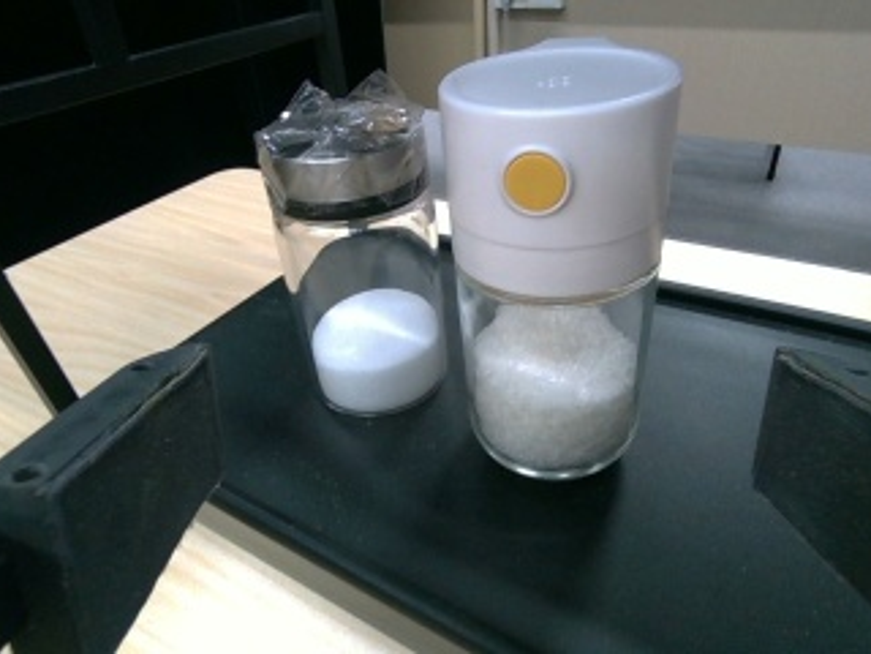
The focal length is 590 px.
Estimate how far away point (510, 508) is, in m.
0.200
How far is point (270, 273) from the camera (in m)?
0.368
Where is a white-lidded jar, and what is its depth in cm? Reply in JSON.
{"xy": [559, 110], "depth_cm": 12.7}
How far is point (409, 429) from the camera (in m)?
0.234
